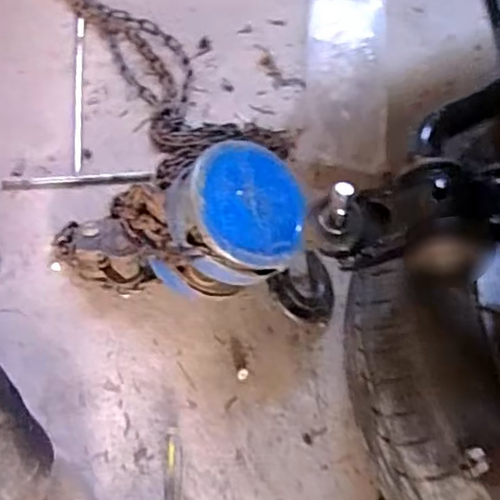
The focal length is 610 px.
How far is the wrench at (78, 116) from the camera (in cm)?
83.2
